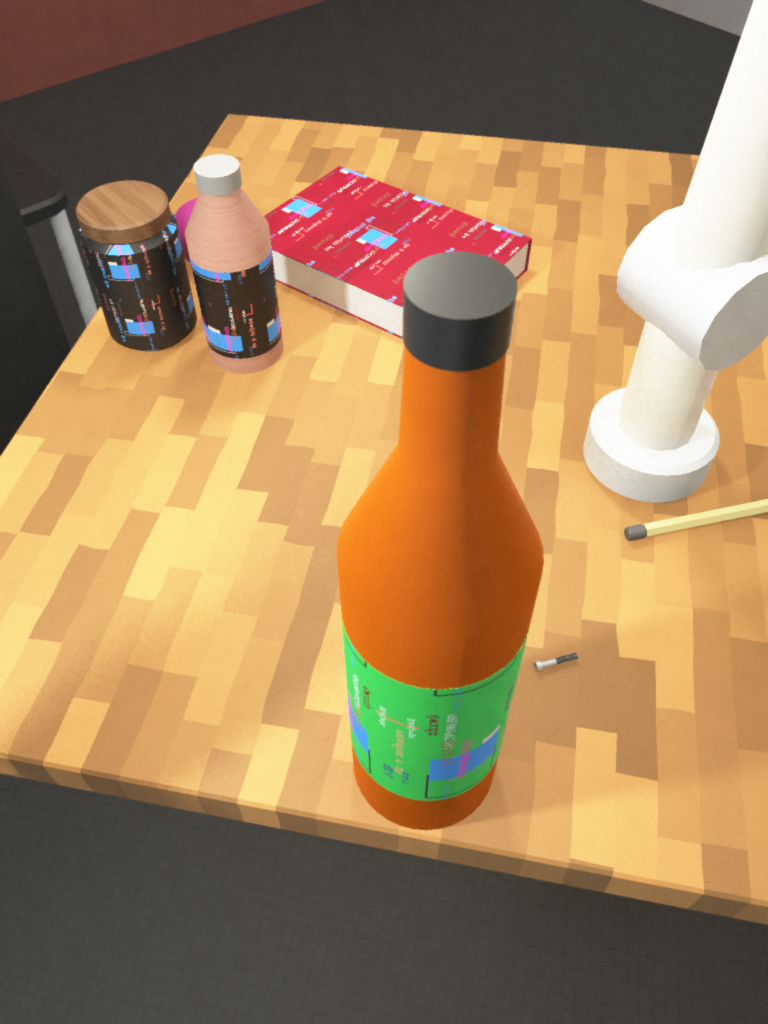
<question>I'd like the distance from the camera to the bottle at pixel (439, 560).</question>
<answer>27.1 centimetres</answer>
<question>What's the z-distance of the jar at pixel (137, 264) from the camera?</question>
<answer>60.4 centimetres</answer>
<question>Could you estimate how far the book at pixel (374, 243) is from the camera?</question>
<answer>71.0 centimetres</answer>
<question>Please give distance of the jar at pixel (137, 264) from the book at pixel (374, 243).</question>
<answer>20.5 centimetres</answer>
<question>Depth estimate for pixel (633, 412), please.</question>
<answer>54.1 centimetres</answer>
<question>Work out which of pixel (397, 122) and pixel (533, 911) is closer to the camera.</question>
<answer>pixel (533, 911)</answer>
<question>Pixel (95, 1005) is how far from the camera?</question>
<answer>102.9 centimetres</answer>
